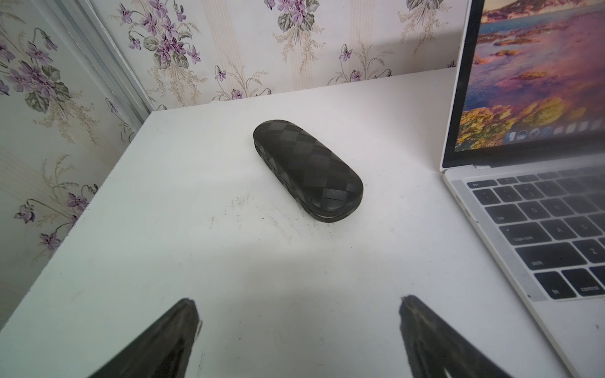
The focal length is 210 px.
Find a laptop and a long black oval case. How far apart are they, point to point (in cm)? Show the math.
Laptop: at (524, 158), depth ≈ 21.6 cm
Long black oval case: at (324, 185), depth ≈ 19.3 cm
Difference in the image plane ≈ 20.8 cm
Depth difference = 21.6 − 19.3 = 2.3 cm
Straight-line distance = √(difference in the image plane² + depth difference²) = √(20.8² + 2.3²) = 20.9 cm
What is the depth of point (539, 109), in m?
0.195
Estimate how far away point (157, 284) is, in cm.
19.2
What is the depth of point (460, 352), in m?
0.063
